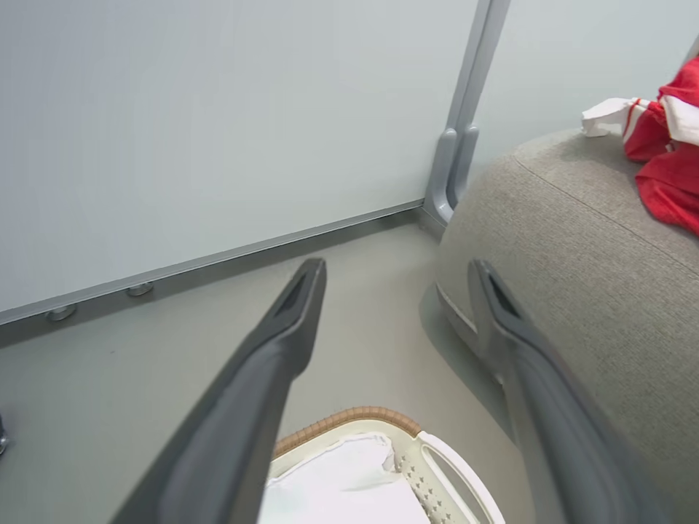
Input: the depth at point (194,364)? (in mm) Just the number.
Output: 530
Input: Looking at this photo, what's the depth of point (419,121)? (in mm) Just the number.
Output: 622
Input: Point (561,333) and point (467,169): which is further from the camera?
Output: point (467,169)
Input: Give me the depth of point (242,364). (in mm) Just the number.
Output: 73
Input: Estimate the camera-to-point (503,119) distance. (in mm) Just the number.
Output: 734
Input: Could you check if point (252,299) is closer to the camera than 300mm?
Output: No
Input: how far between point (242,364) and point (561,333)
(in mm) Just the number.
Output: 369
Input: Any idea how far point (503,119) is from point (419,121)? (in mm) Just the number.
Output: 245
